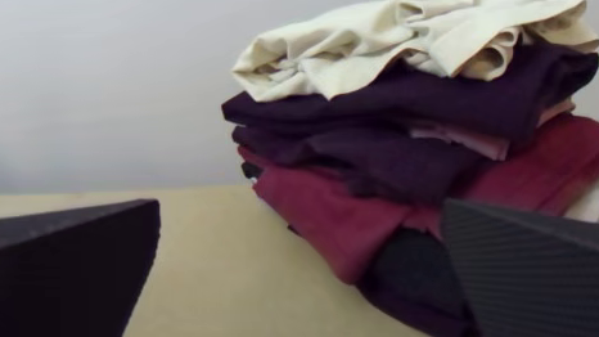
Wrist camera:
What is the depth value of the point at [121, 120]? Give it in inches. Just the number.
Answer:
24.7
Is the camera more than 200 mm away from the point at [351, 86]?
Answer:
Yes.
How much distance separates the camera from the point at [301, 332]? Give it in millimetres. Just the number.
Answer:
297
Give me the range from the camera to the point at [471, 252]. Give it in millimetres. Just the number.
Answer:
91
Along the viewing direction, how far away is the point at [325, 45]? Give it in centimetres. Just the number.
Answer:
33.0
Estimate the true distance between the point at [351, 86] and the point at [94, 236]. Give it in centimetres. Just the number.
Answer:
26.0
